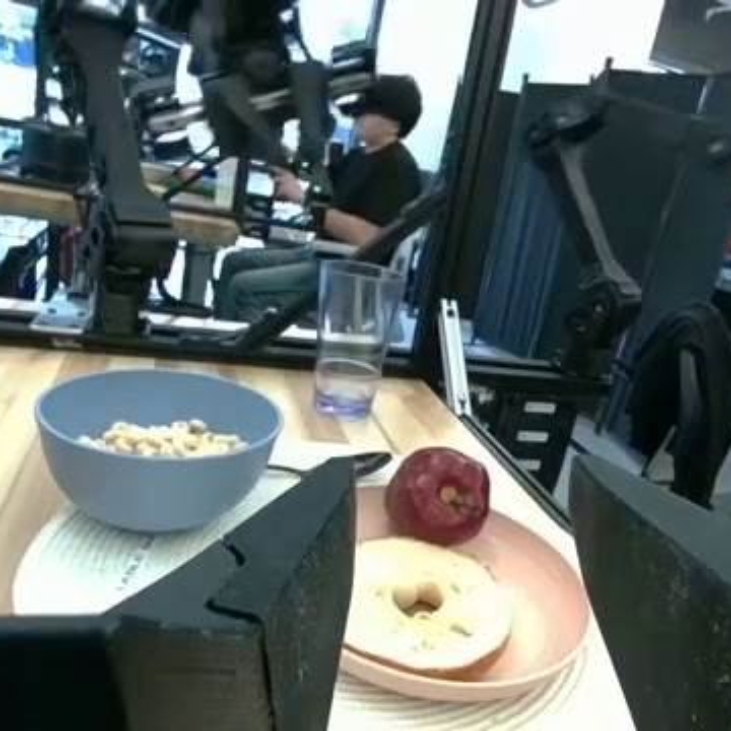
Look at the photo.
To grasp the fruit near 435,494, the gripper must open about 2.5 inches.
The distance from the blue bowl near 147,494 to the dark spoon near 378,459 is 9.0 inches.
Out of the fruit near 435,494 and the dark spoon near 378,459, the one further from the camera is the dark spoon.
